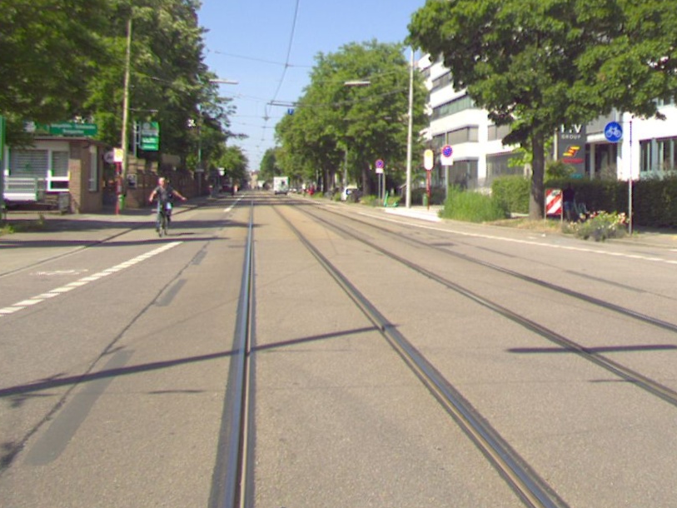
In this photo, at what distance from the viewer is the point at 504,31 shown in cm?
2620

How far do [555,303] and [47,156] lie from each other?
33688 millimetres

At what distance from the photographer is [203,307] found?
11.0 m

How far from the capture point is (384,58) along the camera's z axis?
221ft

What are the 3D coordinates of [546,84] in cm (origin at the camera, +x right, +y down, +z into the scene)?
(631, -496, 2426)

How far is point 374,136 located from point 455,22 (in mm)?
33938

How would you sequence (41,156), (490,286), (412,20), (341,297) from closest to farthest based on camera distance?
(341,297)
(490,286)
(412,20)
(41,156)

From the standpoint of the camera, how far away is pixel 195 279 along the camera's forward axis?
47.2ft

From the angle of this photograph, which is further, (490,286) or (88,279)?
(88,279)

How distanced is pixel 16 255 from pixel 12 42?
12987 millimetres

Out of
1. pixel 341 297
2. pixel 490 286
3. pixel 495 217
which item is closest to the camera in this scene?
pixel 341 297

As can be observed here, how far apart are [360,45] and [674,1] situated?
45062mm

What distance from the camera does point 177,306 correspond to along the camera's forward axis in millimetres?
11073

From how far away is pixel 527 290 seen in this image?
40.5 ft

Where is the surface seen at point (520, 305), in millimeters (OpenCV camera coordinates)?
(2402, 664, 10848)

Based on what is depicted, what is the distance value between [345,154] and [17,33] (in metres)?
47.2

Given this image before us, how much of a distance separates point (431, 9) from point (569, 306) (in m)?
20.4

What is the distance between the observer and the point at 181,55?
77.5 metres

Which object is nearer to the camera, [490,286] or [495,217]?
[490,286]

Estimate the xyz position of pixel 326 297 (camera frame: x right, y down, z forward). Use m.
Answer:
(-0.13, 0.58, 11.70)

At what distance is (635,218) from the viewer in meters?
28.7

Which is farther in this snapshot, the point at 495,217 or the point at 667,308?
the point at 495,217

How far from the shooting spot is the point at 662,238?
23287 millimetres
